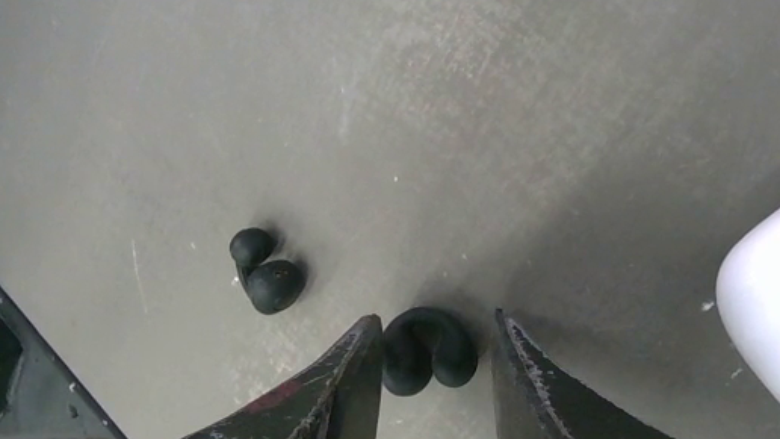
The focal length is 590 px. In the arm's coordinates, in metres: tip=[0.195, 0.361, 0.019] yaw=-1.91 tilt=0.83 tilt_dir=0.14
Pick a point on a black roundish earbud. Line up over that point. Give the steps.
Black roundish earbud: pixel (428, 342)
Going straight down, the gripper lands at: (446, 324)
Error right in the image ≈ -0.005 m
Error up in the image ≈ -0.006 m
Image right, in the arm's axes = (cos(yaw), sin(yaw)) = (cos(-1.91), sin(-1.91)) = (-0.333, -0.943)
Image up, in the arm's axes = (-sin(yaw), cos(yaw)) = (0.943, -0.333)
Move = error right × image right + error up × image up = -0.005 × (-0.333, -0.943) + (-0.006) × (0.943, -0.333) = (-0.004, 0.007) m
Target = tip + move = (0.195, 0.361) + (-0.004, 0.007) = (0.191, 0.368) m
Distance to move = √((-0.004)² + 0.007²) = 0.008 m
Lined up to begin with (within 0.02 m)? 0.008 < 0.02, so yes
